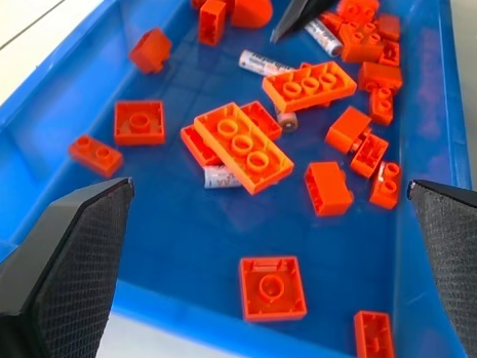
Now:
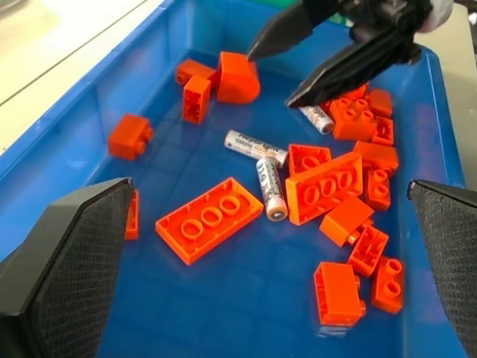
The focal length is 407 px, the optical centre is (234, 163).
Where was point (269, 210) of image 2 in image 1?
[281, 122]
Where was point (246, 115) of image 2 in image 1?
[259, 37]
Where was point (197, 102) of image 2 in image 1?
[213, 23]
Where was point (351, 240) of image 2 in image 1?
[354, 147]
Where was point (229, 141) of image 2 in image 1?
[243, 60]
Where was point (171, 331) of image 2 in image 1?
[195, 218]
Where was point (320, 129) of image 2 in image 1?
[329, 52]
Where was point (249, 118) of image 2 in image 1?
[262, 40]
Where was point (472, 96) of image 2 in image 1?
out of view
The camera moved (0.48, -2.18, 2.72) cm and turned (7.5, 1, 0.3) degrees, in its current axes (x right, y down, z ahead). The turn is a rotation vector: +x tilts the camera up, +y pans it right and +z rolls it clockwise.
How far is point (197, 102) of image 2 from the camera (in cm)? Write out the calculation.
Same point in image 1: (213, 23)
Lens distortion: small
With the camera's turn undone = (213, 23) rotated by (-7.5, -1, -0.3) degrees = (206, 80)
Shift in y = 80 - 102 = -22 px
Pixels from centre = 80 - 163 = -83 px
Depth = (focal length * move down - pixels from centre * move ahead) / shift = (407 * (-2.18) - (-83) * 2.72) / (-22) = (-887.26 - (-225.76)) / (-22) = -661.5 / (-22) = 30.1 cm
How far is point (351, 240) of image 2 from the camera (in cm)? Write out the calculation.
Same point in image 1: (354, 147)
Lens distortion: small
With the camera's turn undone = (354, 147) rotated by (-7.5, -1, -0.3) degrees = (347, 200)
Shift in y = 200 - 240 = -40 px
Pixels from centre = 200 - 163 = 37 px
Depth = (focal length * move down - pixels from centre * move ahead) / shift = (407 * (-2.18) - 37 * 2.72) / (-40) = (-887.26 - 100.64) / (-40) = -987.9 / (-40) = 24.7 cm
